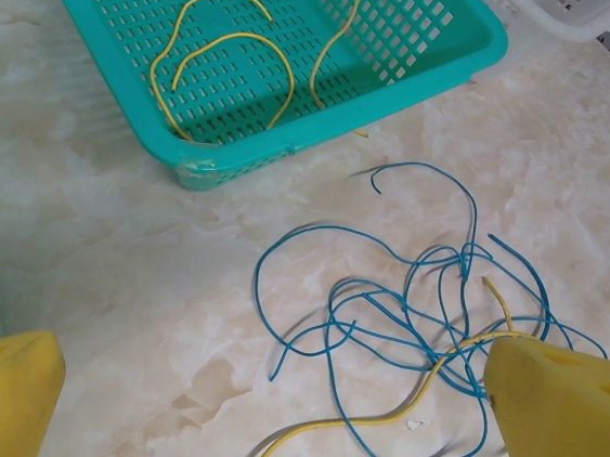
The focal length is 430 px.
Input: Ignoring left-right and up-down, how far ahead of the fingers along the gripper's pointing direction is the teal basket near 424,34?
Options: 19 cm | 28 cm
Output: 28 cm
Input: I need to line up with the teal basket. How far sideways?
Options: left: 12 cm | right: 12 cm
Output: right: 12 cm
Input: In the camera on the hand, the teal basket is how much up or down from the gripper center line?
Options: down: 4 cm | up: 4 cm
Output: up: 4 cm
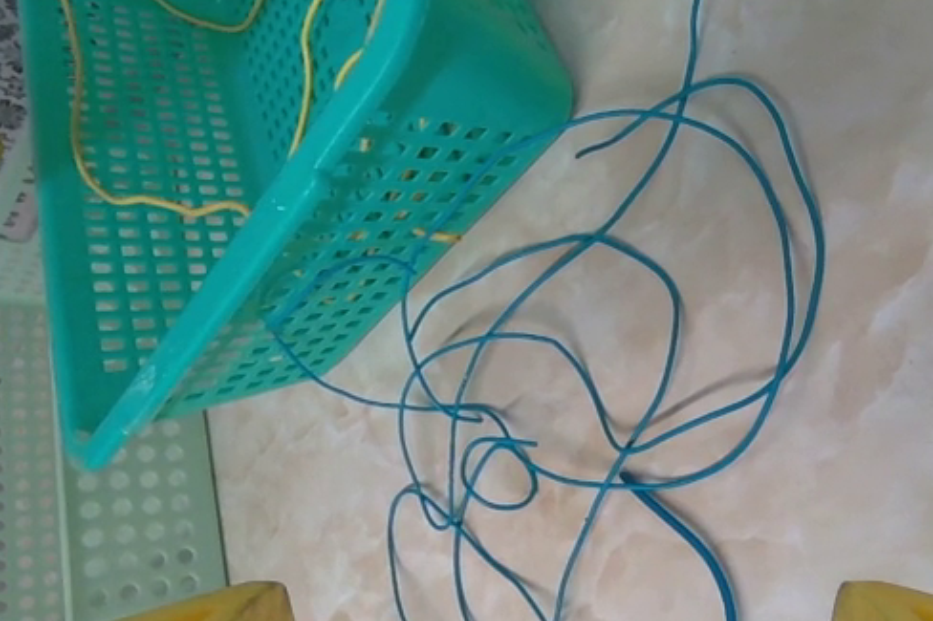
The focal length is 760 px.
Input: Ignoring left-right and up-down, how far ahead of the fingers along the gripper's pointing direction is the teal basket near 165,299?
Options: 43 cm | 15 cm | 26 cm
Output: 26 cm
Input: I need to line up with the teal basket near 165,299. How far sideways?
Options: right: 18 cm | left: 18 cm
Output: left: 18 cm
